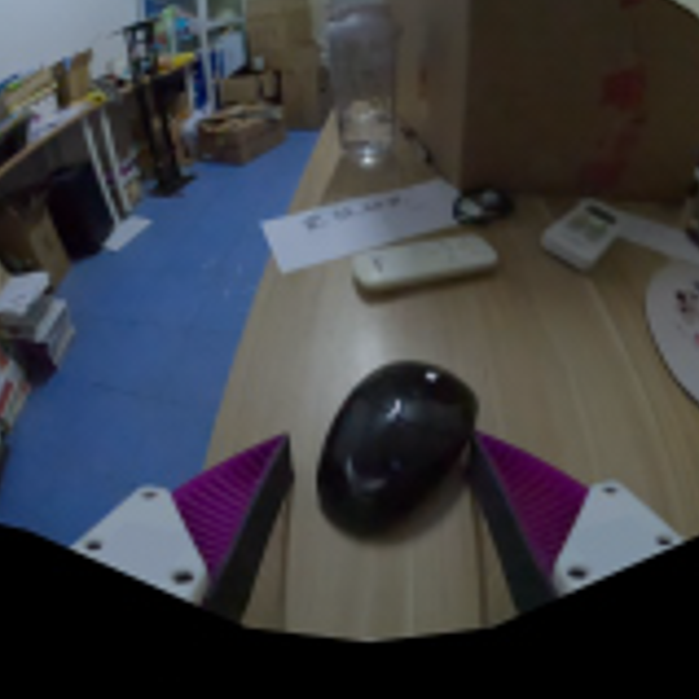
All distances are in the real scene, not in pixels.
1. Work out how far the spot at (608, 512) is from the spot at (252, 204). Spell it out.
Two hundred five centimetres.
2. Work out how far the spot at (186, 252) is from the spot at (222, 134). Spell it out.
One hundred eight centimetres.
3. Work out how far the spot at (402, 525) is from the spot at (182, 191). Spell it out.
Two hundred forty-two centimetres.
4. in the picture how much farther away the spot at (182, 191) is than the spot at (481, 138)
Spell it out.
One hundred seventy-four centimetres.
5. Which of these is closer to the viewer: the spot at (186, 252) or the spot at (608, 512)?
The spot at (608, 512).
